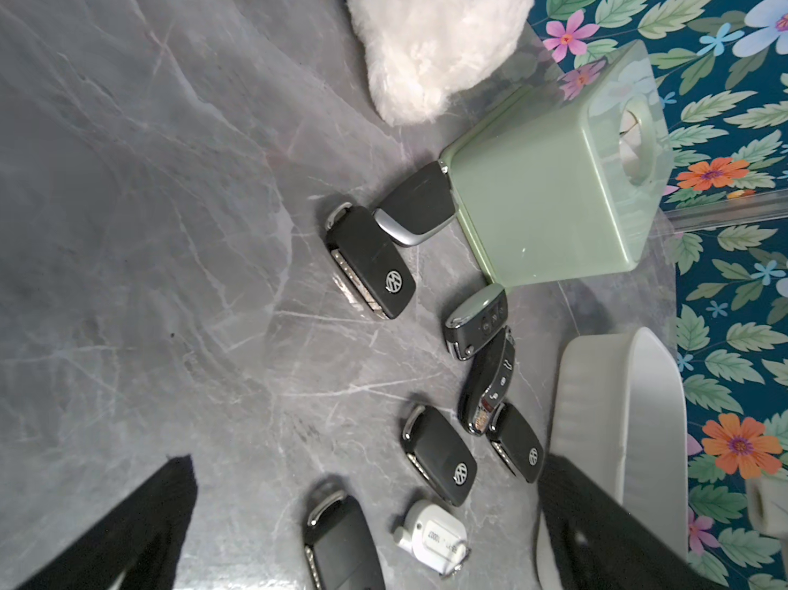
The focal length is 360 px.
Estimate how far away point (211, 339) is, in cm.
16.2
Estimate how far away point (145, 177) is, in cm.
15.3
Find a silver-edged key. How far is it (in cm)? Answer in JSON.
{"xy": [414, 203], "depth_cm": 23.2}
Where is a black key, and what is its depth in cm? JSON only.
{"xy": [342, 543], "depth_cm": 17.6}
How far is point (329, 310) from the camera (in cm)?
20.2
